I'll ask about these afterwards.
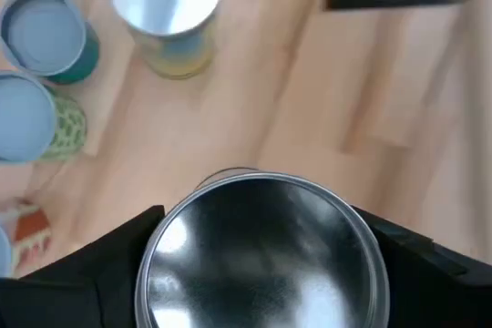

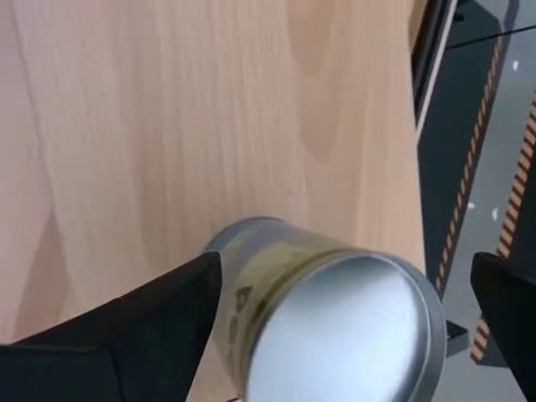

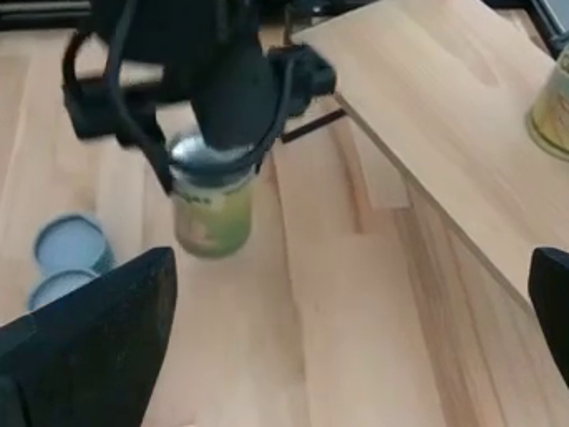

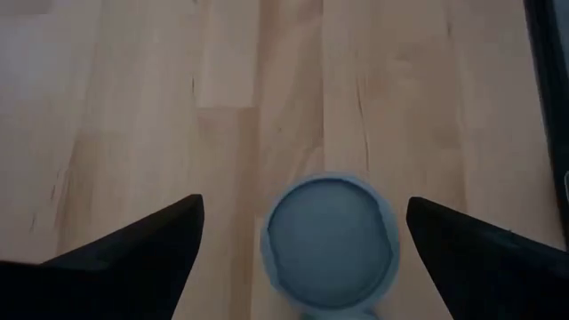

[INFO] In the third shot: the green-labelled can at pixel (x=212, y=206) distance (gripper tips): 31.4 cm
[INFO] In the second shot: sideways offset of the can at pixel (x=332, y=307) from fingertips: 0.5 cm to the left
